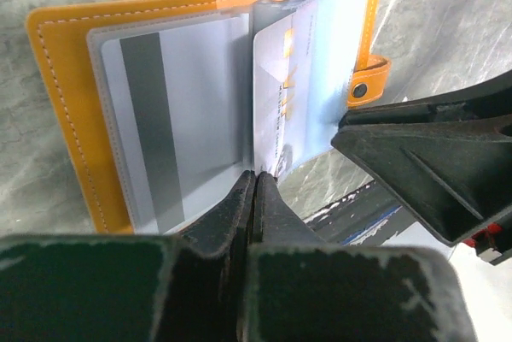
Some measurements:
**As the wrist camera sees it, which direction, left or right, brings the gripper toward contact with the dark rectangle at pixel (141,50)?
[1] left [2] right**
[1] left

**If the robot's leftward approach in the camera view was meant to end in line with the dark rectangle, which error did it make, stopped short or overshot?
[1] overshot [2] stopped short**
[2] stopped short

